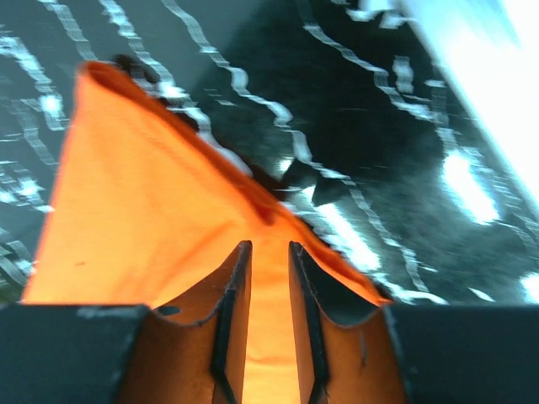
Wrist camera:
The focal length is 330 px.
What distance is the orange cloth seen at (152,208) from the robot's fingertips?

8.9cm

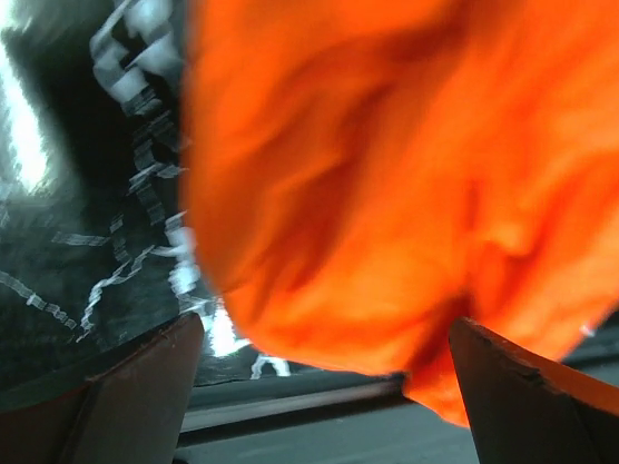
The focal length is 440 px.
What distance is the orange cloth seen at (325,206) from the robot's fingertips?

4.4cm

